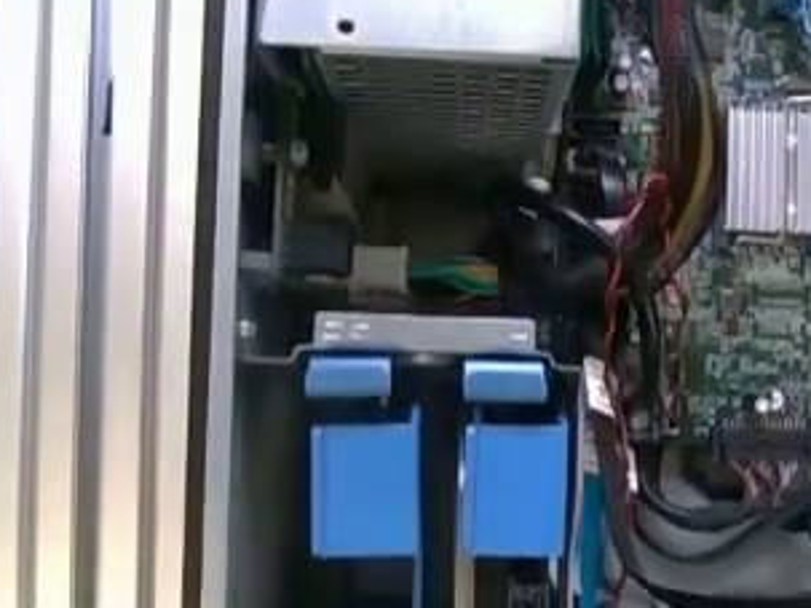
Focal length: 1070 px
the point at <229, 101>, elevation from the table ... 16.8cm
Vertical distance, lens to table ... 36.9cm
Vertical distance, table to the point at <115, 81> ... 0.0cm
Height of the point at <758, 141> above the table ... 2.6cm
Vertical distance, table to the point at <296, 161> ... 13.6cm
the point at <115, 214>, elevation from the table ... 0.0cm
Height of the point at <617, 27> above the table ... 2.2cm
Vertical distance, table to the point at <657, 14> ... 9.0cm
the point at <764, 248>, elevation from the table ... 2.0cm
